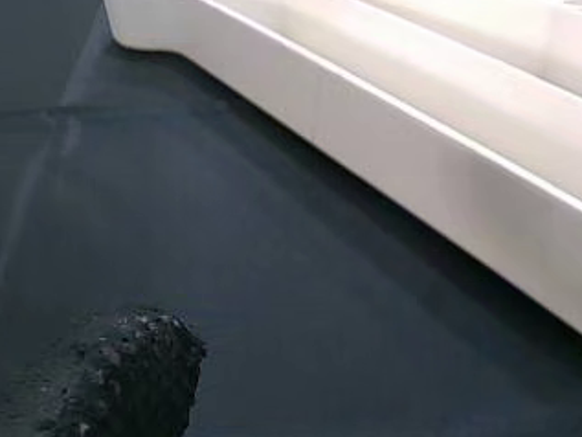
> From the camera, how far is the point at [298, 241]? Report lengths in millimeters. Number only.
223
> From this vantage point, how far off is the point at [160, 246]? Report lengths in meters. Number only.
0.226
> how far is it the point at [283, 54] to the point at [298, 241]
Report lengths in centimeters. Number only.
7.8
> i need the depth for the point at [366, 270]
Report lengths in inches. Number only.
8.2
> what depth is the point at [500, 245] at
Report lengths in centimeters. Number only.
19.0
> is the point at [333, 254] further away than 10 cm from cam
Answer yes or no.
Yes.
